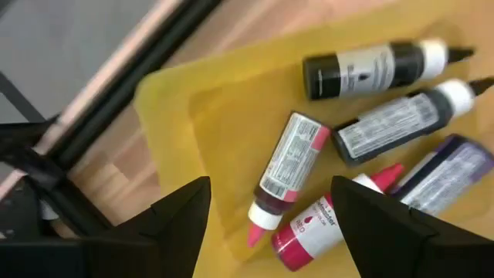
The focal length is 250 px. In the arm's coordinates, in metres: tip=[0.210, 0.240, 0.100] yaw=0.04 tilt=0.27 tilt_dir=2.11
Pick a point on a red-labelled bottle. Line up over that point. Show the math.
Red-labelled bottle: pixel (306, 133)
Spot straight below the gripper: (277, 155)
Error right in the image ≈ 0.021 m
Error up in the image ≈ 0.016 m
Image right, in the arm's axes = (cos(yaw), sin(yaw)) = (cos(0.04), sin(0.04)) = (0.999, 0.040)
Image up, in the arm's axes = (-sin(yaw), cos(yaw)) = (-0.040, 0.999)
Move = error right × image right + error up × image up = 0.021 × (0.999, 0.040) + 0.016 × (-0.040, 0.999) = (0.020, 0.017) m
Goal = tip + move = (0.210, 0.240) + (0.020, 0.017) = (0.230, 0.257) m
Distance to move = √(0.020² + 0.017²) = 0.026 m
Lined up before the move (within 0.02 m)? 0.026 ≥ 0.02, so no
